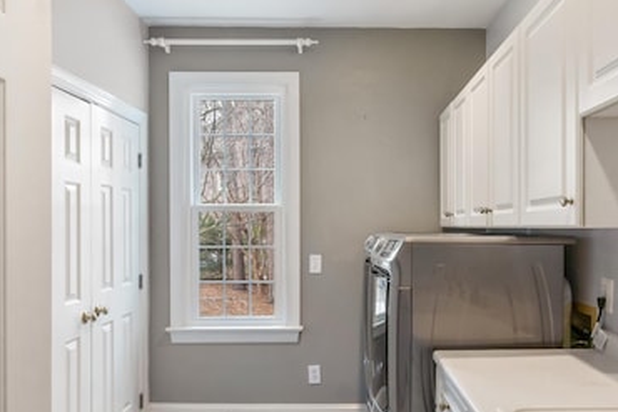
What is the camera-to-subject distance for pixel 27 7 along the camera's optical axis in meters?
0.90

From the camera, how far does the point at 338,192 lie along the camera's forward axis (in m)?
3.25

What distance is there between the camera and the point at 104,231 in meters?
2.79

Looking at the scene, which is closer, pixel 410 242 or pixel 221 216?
pixel 410 242

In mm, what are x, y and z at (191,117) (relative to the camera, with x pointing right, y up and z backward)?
(-757, 571, -3379)

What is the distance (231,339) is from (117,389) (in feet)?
2.34

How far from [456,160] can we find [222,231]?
5.24 feet

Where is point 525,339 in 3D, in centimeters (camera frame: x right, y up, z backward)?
(88, -54, -190)

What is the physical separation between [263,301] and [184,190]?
2.91 ft

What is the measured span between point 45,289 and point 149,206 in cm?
249

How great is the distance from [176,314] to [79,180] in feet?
3.70

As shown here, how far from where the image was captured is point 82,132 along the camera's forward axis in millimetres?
2604

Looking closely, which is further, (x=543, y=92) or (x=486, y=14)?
(x=486, y=14)

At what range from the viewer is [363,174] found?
10.6ft

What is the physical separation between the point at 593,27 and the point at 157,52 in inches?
109

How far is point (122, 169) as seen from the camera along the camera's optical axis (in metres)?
3.01

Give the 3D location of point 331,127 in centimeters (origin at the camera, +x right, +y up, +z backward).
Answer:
(16, 51, -327)

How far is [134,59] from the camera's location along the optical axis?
10.4 feet

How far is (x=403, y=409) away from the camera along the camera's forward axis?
1822 mm

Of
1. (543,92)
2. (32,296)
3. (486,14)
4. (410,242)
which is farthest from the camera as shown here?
(486,14)

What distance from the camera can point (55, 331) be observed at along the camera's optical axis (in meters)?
2.31

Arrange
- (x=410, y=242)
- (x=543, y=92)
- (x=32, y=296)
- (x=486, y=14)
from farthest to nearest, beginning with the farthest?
(x=486, y=14) → (x=410, y=242) → (x=543, y=92) → (x=32, y=296)

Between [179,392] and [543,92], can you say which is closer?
[543,92]
